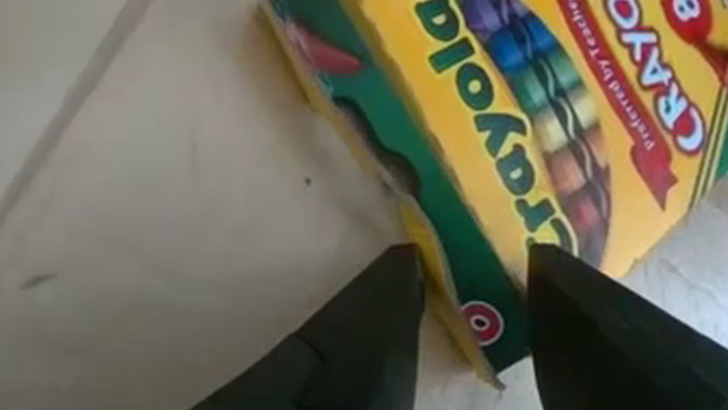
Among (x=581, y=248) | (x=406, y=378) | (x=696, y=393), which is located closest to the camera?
(x=696, y=393)

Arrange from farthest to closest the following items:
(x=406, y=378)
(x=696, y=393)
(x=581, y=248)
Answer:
(x=581, y=248) > (x=406, y=378) > (x=696, y=393)

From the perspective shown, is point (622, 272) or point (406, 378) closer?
point (406, 378)

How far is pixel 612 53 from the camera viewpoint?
0.388 ft

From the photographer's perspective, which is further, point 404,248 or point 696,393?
point 404,248

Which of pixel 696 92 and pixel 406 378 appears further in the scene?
pixel 696 92

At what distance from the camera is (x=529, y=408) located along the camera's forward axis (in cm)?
12.2

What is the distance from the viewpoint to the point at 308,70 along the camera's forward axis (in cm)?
9.9

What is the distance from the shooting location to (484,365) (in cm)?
10.6

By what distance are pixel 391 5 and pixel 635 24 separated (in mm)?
51

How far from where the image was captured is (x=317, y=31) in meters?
0.10

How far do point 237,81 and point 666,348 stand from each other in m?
0.07

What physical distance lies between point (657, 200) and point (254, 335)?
0.234ft

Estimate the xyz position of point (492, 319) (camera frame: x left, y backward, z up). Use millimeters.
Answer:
(-19, -104, -17)

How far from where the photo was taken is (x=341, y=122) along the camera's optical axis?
0.10 m

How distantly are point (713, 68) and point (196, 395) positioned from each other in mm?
110

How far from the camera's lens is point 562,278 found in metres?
0.09

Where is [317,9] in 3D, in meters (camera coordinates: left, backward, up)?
(0.006, -0.098, 0.028)

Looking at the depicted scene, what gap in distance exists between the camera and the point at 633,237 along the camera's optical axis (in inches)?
4.55

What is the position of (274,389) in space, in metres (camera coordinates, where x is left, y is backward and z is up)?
(0.008, -0.065, -0.016)

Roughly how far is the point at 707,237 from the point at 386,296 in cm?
10.4

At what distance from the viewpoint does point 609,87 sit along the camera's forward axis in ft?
0.38

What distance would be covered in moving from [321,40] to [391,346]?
0.05m
